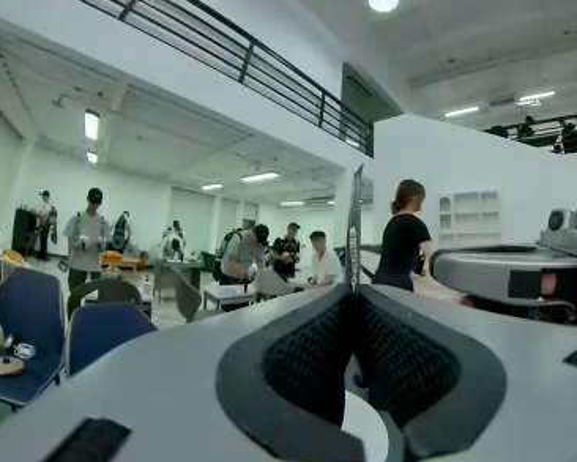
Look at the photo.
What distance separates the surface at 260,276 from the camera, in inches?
about 111.5 inches
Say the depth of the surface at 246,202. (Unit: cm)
about 930.0 centimetres
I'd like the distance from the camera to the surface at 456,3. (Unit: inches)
about 116.8 inches
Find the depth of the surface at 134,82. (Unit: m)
about 2.158 metres
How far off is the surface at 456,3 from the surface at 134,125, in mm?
about 7453 millimetres
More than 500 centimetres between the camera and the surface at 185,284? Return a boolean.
false
